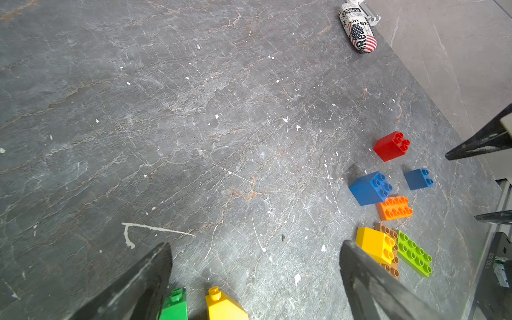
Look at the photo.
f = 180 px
In the wrist view, the vertical jog that puts the tool tip in line with the green brick at pixel (413, 255) is 16 cm down.
Measured from the fingertips, the glossy yellow brick at pixel (374, 241) is 22 cm away.
Measured from the fingertips, the blue cube at pixel (370, 189) is 23 cm away.
The approach depth from the fingertips to the green brick at pixel (413, 255) is about 11 cm.
